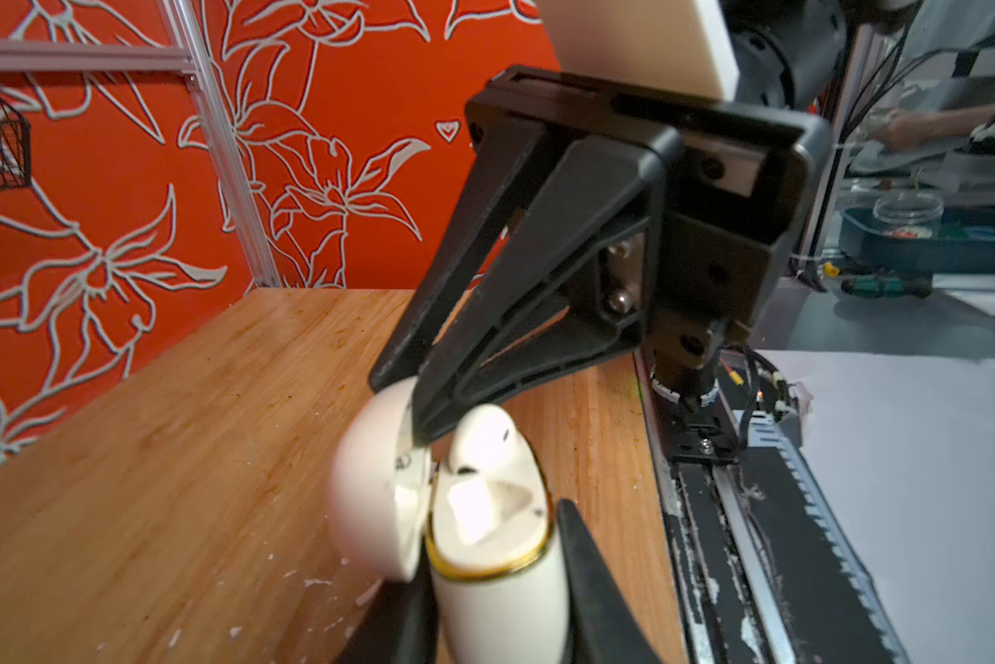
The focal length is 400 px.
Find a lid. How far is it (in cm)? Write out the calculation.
Pixel: (380, 473)
Edge pixels: (331, 473), (428, 480)
Apparent span = √((428 - 331)² + (480 - 473)²) = 97 px
Actual span ≈ 1.8 cm
Depth = focal length × actual span / apparent span = 400 × 1.8 / 97 = 7.4 cm
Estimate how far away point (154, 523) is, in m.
0.371
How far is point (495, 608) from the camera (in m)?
0.060
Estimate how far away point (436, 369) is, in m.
0.092
